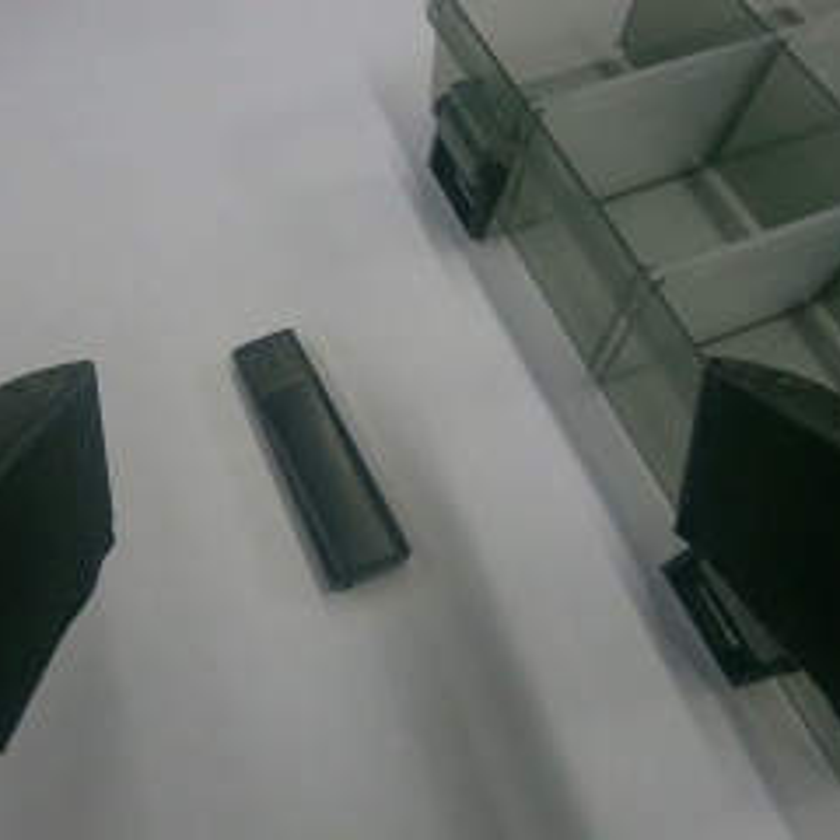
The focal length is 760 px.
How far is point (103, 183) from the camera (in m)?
0.208
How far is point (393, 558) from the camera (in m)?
0.155
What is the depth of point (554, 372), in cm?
18.2
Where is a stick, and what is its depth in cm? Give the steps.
Location: (320, 460)
Opposite edges: (283, 474), (351, 440)
Size in pixels = √((351 − 283)² + (474 − 440)²) = 76 px
Real size ≈ 1.7 cm
Depth = focal length × real size / size in pixels = 760 × 1.7 / 76 = 17.0 cm
